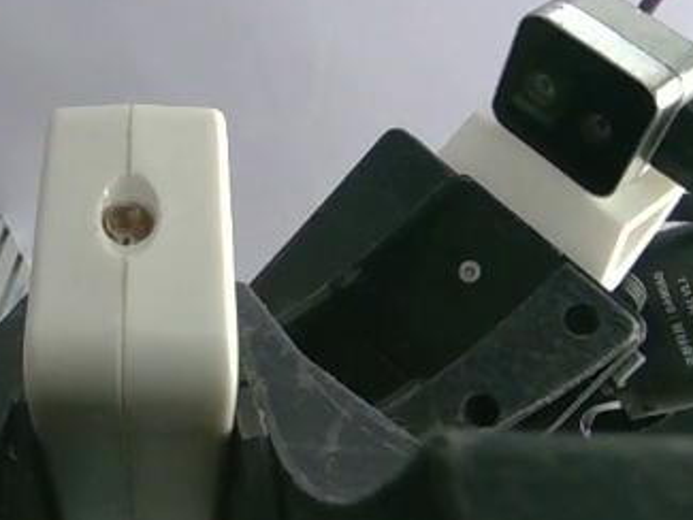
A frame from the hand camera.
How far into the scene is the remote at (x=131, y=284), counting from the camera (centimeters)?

It's 8.5 centimeters away.

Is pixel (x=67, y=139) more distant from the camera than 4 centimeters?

yes

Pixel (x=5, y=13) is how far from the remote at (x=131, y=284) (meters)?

roughly 0.690 meters

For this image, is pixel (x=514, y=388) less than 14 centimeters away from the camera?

no

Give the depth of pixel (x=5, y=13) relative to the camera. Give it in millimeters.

Depth: 695 millimeters.

